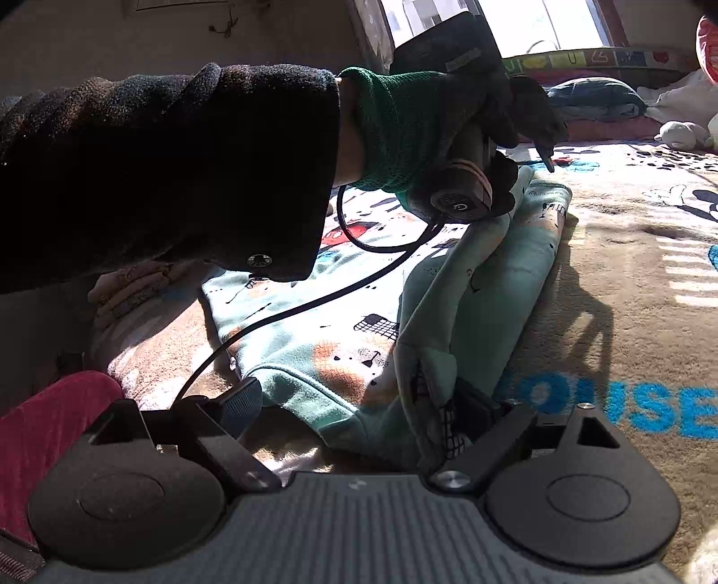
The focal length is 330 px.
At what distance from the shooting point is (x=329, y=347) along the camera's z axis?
21.8 cm

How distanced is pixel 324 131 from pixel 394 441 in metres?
0.135

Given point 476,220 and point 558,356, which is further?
point 476,220

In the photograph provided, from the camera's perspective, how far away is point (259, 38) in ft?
5.957

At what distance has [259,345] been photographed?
24.5cm

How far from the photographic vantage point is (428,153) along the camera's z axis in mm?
160

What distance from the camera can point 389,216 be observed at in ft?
1.636

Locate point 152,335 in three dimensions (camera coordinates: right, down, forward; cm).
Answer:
(-26.6, 4.2, 38.0)

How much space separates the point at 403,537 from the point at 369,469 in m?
0.107

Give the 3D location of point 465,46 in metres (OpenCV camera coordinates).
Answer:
(0.076, -0.178, 0.172)

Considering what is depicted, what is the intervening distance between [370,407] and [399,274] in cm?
15.1

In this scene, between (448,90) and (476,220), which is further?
(476,220)

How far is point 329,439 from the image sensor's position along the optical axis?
16.1cm

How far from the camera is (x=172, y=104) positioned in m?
0.096

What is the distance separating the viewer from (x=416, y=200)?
179 millimetres

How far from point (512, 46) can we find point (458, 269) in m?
1.812

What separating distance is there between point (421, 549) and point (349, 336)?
0.187 m

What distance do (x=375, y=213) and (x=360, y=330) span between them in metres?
0.373

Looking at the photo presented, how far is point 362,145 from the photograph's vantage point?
0.144m

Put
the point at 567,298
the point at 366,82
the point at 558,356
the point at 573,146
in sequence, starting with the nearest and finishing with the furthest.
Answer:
the point at 366,82
the point at 558,356
the point at 567,298
the point at 573,146

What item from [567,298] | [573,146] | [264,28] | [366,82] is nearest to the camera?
[366,82]

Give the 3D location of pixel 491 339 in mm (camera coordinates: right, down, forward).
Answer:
(74, 20, 170)

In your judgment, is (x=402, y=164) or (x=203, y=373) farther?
(x=203, y=373)
